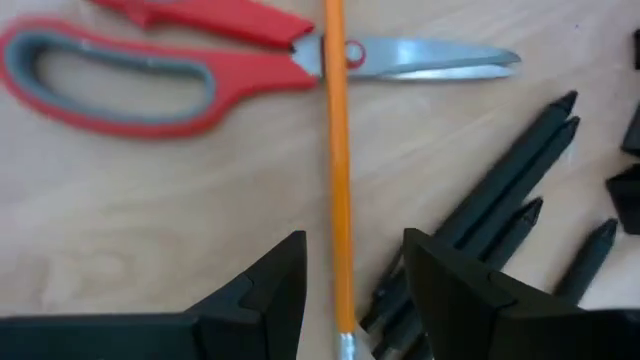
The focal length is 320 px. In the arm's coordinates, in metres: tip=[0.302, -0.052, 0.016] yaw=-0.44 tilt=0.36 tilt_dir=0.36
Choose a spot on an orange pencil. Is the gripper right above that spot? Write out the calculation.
Orange pencil: pixel (338, 179)
Spot straight below the gripper: (336, 227)
Error right in the image ≈ 0.001 m
Error up in the image ≈ 0.018 m
Image right, in the arm's axes = (cos(yaw), sin(yaw)) = (cos(-0.44), sin(-0.44)) = (0.905, -0.426)
Image up, in the arm's axes = (-sin(yaw), cos(yaw)) = (0.426, 0.905)
Move = error right × image right + error up × image up = 0.001 × (0.905, -0.426) + 0.018 × (0.426, 0.905) = (0.009, 0.016) m
Goal = tip + move = (0.302, -0.052) + (0.009, 0.016) = (0.311, -0.036) m
Length of the move = √(0.009² + 0.016²) = 0.018 m
Lined up (within 0.02 m)? 0.018 < 0.02, so yes
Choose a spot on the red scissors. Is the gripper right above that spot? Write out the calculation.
Red scissors: pixel (190, 63)
Spot straight below the gripper: (336, 227)
Error right in the image ≈ -0.052 m
Error up in the image ≈ 0.062 m
Image right, in the arm's axes = (cos(yaw), sin(yaw)) = (cos(-0.44), sin(-0.44)) = (0.905, -0.426)
Image up, in the arm's axes = (-sin(yaw), cos(yaw)) = (0.426, 0.905)
Move = error right × image right + error up × image up = -0.052 × (0.905, -0.426) + 0.062 × (0.426, 0.905) = (-0.021, 0.078) m
Goal = tip + move = (0.302, -0.052) + (-0.021, 0.078) = (0.281, 0.026) m
Length of the move = √((-0.021)² + 0.078²) = 0.081 m
Lined up (within 0.02 m)? 0.081 ≥ 0.02, so no
